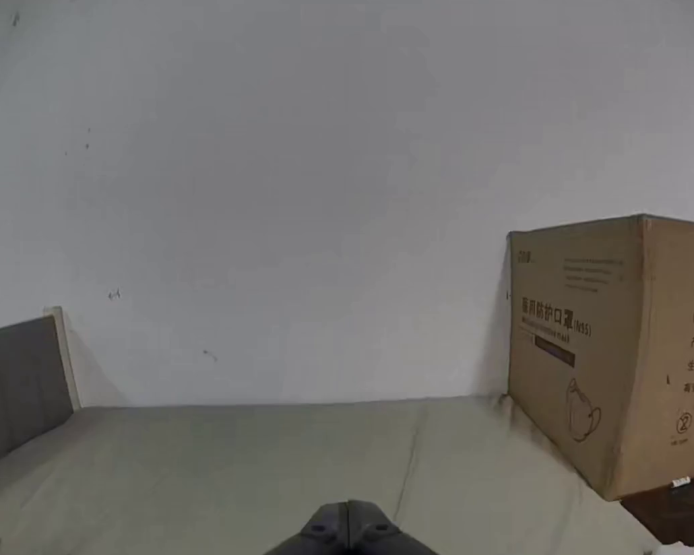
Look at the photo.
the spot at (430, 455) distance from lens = 74.1 cm.
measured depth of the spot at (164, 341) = 113.7 cm.
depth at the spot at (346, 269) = 110.4 cm.
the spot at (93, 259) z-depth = 113.5 cm.
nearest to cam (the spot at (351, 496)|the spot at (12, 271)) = The spot at (351, 496).
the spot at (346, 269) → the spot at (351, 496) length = 64.9 cm.
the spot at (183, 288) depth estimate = 112.7 cm.
